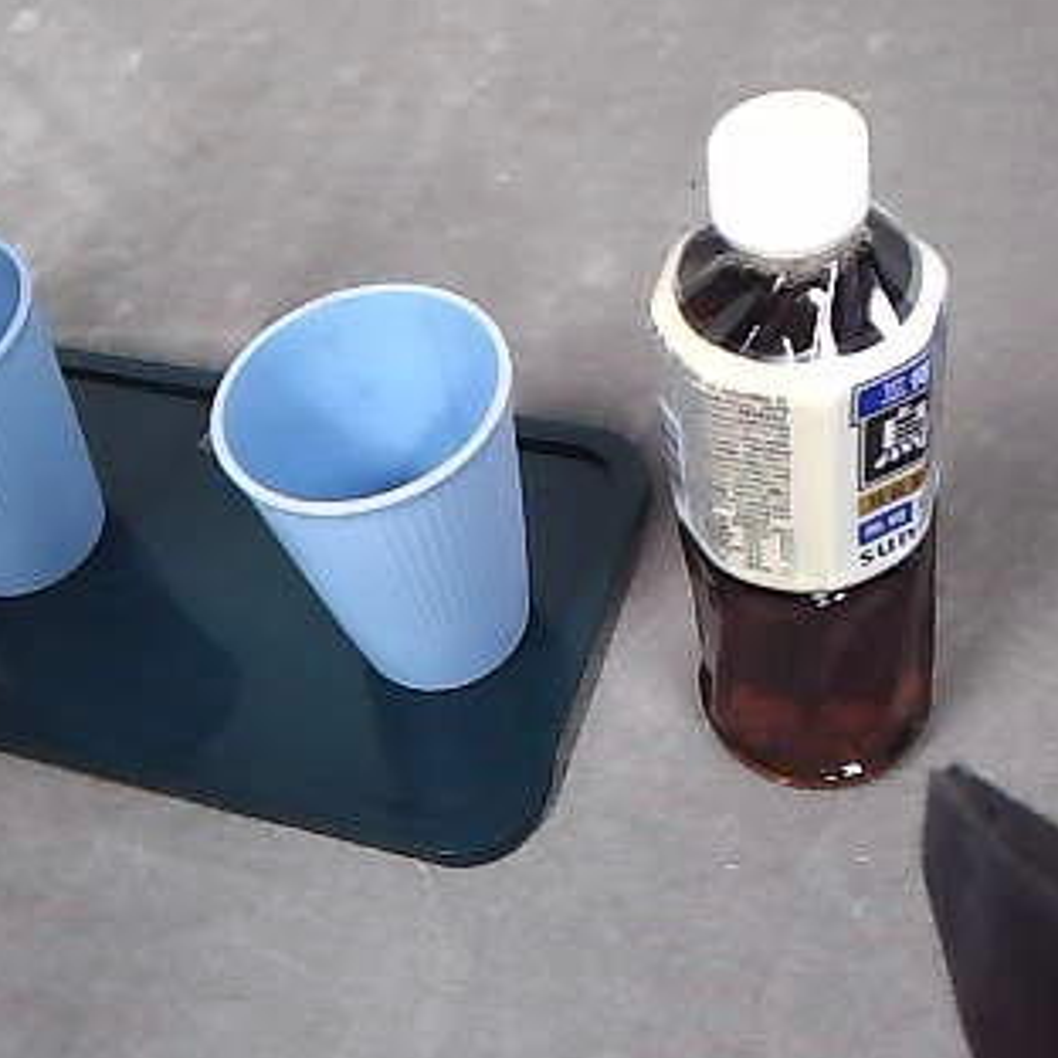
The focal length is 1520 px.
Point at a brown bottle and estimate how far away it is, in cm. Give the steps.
Location: (798, 442)
Endpoints: (666, 440), (937, 440)
Apparent span = 937 - 666 = 271 px
Real span: about 5.8 cm
Distance = focal length * real span / apparent span = 1520 * 5.8 / 271 = 32.5 cm
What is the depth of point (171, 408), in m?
0.57
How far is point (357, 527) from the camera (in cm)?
39.2
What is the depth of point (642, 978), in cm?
40.6
